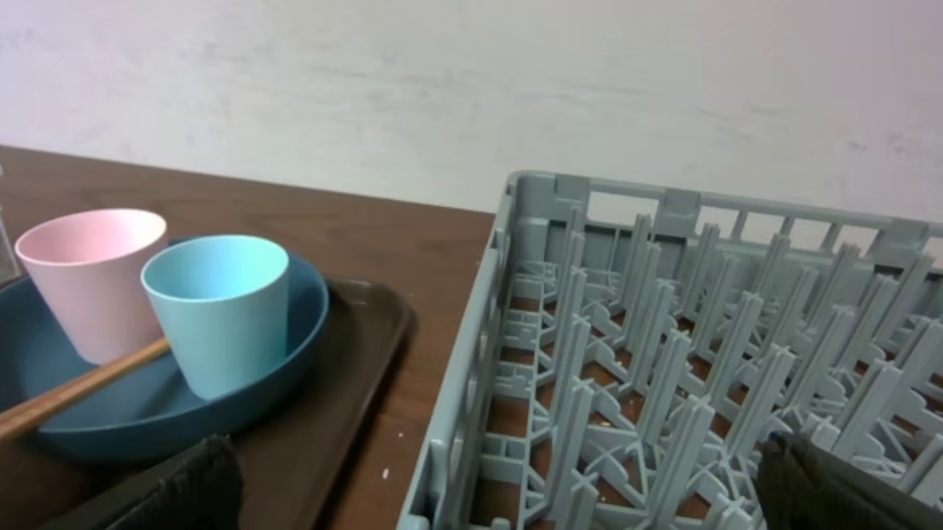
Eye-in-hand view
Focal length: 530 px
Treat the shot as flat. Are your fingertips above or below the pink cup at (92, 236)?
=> below
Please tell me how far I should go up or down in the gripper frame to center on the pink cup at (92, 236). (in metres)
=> down: 0.038
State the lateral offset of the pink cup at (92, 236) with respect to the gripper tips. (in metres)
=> left: 0.257
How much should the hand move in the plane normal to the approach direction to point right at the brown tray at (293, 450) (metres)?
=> left: 0.113 and down: 0.138
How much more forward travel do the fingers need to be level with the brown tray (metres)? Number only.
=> 0.162
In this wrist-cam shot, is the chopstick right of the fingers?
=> no
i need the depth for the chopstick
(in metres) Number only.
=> 0.229
